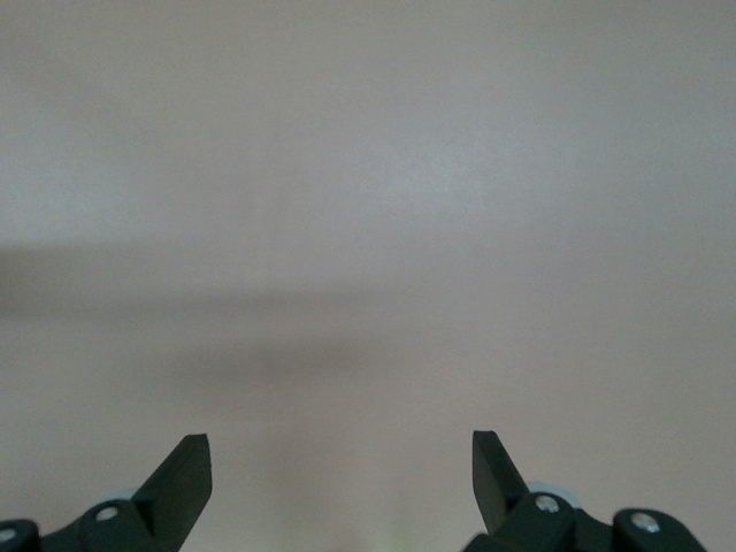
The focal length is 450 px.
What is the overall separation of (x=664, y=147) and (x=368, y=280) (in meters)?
0.46

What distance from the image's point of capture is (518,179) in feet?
2.07

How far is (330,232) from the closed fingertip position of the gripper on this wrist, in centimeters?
50.0

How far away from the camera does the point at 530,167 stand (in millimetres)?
630

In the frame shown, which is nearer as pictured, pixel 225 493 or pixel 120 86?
pixel 120 86

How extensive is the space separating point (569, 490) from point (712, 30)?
69.1cm

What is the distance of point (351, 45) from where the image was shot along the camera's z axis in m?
0.61

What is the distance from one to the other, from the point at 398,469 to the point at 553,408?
0.835 feet

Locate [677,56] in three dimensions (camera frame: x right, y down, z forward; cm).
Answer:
(42.3, -30.5, 60.8)

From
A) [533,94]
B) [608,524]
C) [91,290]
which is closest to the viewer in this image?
[608,524]

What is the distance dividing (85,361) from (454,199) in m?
0.60

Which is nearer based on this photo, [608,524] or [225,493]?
[608,524]

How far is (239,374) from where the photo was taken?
26.40 inches

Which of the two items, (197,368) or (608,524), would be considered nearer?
(608,524)

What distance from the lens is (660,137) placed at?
62.1 centimetres

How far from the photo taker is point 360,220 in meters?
0.64

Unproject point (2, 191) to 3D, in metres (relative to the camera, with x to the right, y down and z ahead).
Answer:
(-0.537, -0.126, 0.643)

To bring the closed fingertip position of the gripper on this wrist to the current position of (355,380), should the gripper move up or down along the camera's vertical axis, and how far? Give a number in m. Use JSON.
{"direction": "down", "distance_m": 0.094}

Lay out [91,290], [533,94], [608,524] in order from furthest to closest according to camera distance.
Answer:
[91,290]
[533,94]
[608,524]

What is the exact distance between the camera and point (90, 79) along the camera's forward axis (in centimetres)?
62.4

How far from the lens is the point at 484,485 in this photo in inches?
5.35

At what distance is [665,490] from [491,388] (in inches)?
12.63

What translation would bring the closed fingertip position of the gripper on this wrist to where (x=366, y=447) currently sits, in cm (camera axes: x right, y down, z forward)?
(0.4, 20.2, 51.9)

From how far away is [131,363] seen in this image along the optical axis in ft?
2.20

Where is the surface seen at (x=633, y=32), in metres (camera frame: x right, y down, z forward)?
(0.360, -0.337, 0.605)

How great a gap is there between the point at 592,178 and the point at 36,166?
0.80m

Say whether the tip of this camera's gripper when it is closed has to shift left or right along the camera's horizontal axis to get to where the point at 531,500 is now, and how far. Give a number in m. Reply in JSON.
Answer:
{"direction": "right", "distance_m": 0.050}
